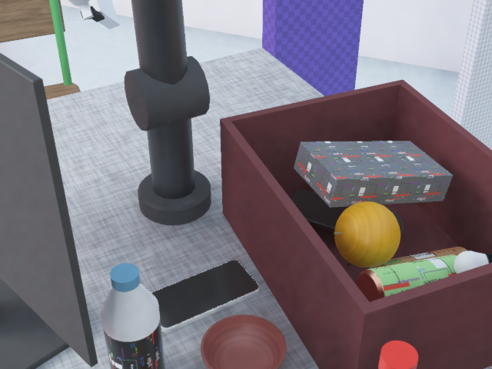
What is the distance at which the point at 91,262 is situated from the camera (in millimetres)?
1001

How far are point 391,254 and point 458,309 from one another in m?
0.111

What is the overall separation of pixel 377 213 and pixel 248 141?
257mm

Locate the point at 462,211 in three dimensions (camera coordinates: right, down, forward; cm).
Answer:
(30.5, 3.7, 99.5)

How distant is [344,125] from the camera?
3.511 feet

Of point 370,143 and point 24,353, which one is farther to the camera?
point 370,143

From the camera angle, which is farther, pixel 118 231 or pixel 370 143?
pixel 118 231

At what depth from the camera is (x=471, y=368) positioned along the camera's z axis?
2.745ft

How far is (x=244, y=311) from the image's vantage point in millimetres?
924

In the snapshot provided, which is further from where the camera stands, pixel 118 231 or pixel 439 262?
pixel 118 231

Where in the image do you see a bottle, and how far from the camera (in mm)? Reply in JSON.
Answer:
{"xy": [131, 322], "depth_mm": 738}

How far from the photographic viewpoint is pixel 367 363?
29.21 inches

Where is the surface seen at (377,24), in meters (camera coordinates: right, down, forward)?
(0.644, -0.784, 3.466)

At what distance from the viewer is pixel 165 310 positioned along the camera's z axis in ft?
3.001

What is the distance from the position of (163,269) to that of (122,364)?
23.1 cm

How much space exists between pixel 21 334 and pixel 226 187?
0.349 meters

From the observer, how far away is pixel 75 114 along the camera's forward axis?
1332 millimetres

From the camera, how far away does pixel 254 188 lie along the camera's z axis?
917mm
